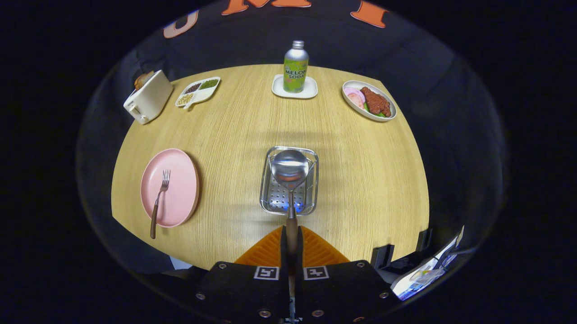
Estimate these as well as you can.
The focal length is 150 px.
Operator: I want to know how far the point at 179,131 is from the camera. A rough figure will do.
Robot: 33 cm
Operator: What's the z-distance of the point at 168,176 from the camera? A rough figure will do.
Robot: 27 cm
Operator: From where this photo was taken, how far away is the point at 198,251? A rough figure will do.
Robot: 23 cm
Operator: For the point at 354,209 and the point at 365,136, which is farther from the camera?
Robot: the point at 365,136
Operator: depth of the point at 241,169
A rough figure will do.
Robot: 30 cm
Operator: Say the depth of the point at 304,183. A rough figure will do.
Robot: 29 cm
Operator: If you measured straight from the point at 304,183 to the point at 198,251 with a ruler, what would you get? A rough figure will do.
Robot: 30 cm
